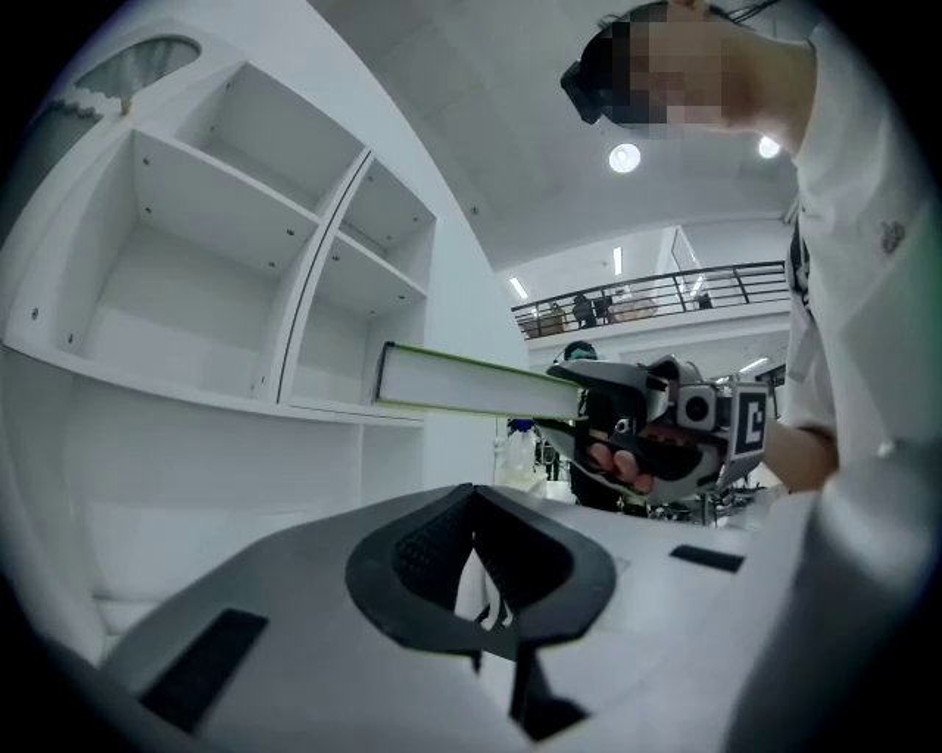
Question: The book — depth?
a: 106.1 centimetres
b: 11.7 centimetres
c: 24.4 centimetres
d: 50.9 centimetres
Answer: b: 11.7 centimetres

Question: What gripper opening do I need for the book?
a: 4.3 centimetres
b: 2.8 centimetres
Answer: b: 2.8 centimetres

